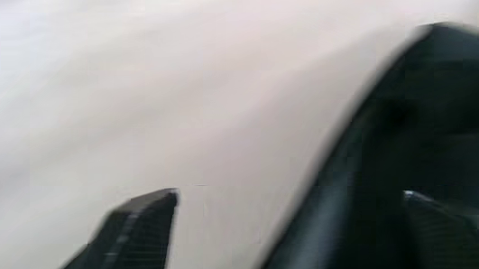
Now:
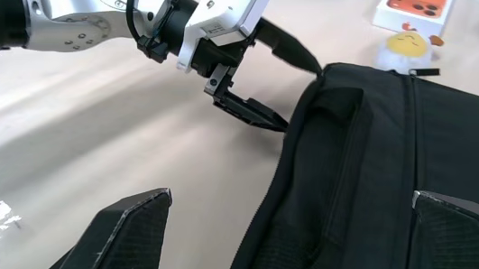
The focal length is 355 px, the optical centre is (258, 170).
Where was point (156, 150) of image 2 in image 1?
[128, 115]
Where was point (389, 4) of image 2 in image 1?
out of view
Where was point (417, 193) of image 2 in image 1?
on the gripper
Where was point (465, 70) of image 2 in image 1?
out of view
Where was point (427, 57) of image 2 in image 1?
out of view
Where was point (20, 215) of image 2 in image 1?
out of view
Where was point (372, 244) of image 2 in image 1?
out of view
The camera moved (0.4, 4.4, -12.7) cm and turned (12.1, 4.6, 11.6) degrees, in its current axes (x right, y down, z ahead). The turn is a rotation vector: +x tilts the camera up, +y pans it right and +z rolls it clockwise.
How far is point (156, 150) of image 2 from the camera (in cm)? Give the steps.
Match in image 1: (128, 115)
Lens distortion: small
Corrected for the turn = (128, 115) rotated by (-12.1, -4.6, -11.6) degrees = (94, 220)
Parallax in y = 220 - 150 = 70 px
Pixels from centre = 220 - 170 = 50 px
Depth = (focal length * move down - pixels from centre * move ahead) / parallax = (355 * 4.4 - 50 * (-12.7)) / 70 = (1562 - (-635)) / 70 = 2197 / 70 = 31.4 cm
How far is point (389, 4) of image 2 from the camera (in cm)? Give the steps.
Match in image 1: out of view, so can't triangulate
Estimated depth ~ 49.4 cm
